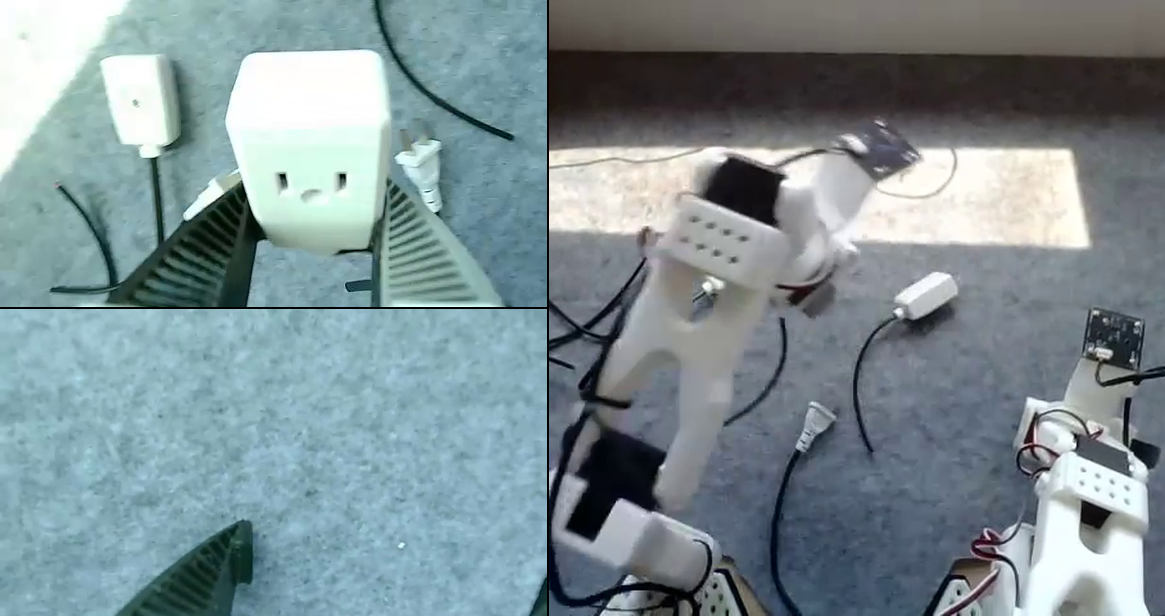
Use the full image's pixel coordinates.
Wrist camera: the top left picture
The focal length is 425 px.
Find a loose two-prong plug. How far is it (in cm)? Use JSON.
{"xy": [419, 168], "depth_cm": 23.3}
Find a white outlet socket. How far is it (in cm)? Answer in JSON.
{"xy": [310, 139], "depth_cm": 9.0}
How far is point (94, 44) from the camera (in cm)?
23.5
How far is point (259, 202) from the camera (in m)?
0.108
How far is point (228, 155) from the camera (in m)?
0.249
